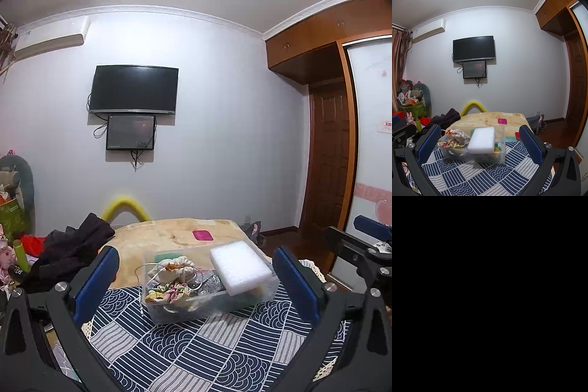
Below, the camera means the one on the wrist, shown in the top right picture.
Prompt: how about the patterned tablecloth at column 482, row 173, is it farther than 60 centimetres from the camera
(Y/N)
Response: N

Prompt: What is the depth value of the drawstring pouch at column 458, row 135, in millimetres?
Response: 305 millimetres

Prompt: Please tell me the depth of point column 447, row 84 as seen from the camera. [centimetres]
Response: 157.9 centimetres

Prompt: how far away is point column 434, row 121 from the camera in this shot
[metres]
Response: 0.879 metres

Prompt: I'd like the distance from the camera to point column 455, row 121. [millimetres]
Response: 841 millimetres

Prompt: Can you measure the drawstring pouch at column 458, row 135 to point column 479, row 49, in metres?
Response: 1.449 metres

